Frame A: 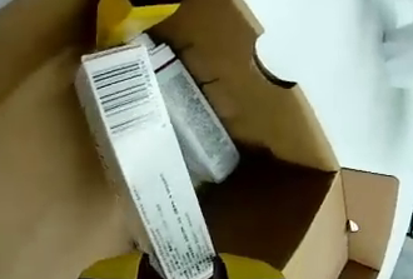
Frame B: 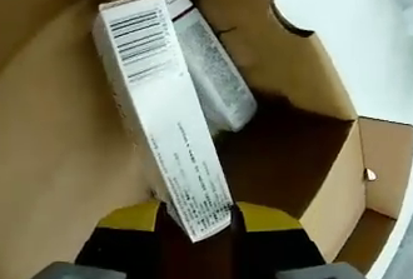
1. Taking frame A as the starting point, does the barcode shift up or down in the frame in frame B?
up
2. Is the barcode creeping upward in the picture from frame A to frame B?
yes
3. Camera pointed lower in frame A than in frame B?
no
